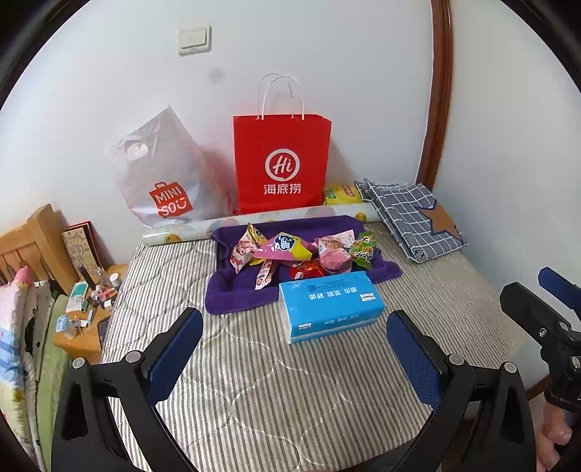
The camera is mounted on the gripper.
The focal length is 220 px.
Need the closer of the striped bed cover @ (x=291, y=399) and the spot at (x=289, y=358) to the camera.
the striped bed cover @ (x=291, y=399)
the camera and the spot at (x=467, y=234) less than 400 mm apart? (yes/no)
no
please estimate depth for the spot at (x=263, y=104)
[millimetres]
about 514 mm
